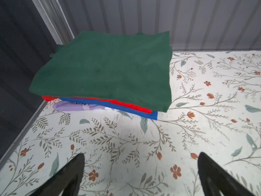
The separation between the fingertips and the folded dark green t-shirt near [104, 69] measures 19.5 centimeters.
